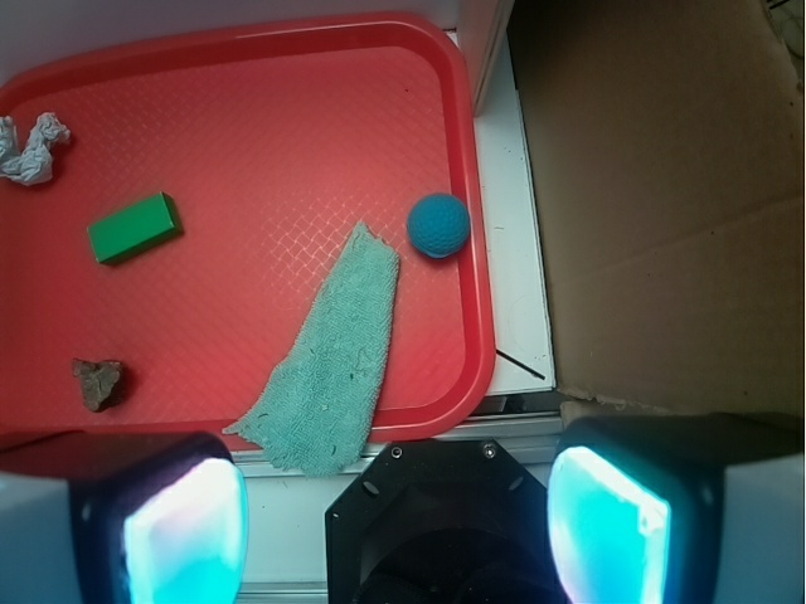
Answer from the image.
i need the depth for the cloth 28.2 cm
Compared to 1.6 cm, is the rock wider? Reply YES or NO. YES
Find the distance between the rock and the camera. 27.3 cm
Estimate how far the cloth at (334, 359) lies from the rock at (96, 381) in the physical scene. 16.4 cm
